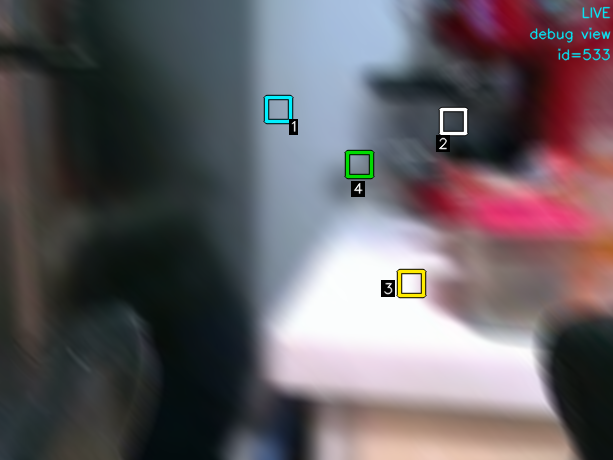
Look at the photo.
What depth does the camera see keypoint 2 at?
About 78.1cm.
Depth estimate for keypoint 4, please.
Depth: 90.2cm.
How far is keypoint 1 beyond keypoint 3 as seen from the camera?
About 44.5cm further away.
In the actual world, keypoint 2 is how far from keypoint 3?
Around 37.4cm, point to point.
